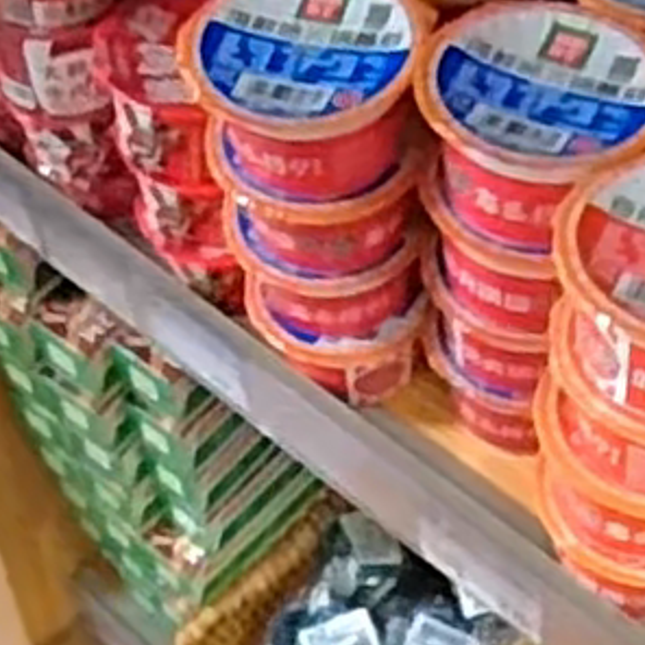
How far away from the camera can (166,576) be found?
0.86 meters

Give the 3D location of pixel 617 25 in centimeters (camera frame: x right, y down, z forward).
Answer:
(9.2, -9.2, 44.4)

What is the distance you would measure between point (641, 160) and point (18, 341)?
0.43 metres

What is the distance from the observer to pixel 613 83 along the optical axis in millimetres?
430

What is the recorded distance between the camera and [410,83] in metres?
0.43

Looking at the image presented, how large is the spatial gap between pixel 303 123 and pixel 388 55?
0.04 meters

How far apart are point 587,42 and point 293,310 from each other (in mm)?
151

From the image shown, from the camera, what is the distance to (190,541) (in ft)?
2.74

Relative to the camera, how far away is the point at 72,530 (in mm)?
946

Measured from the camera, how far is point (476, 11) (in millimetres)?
451

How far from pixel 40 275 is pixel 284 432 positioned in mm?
188

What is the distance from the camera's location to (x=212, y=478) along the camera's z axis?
2.563 ft

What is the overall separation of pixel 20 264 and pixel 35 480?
0.22 metres

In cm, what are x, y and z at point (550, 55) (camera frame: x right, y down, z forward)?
(7.0, -8.2, 44.0)

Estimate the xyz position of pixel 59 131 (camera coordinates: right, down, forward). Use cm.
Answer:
(-10.5, -7.6, 57.8)

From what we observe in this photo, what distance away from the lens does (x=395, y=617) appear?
83.5cm

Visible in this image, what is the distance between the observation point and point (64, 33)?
1.749 feet
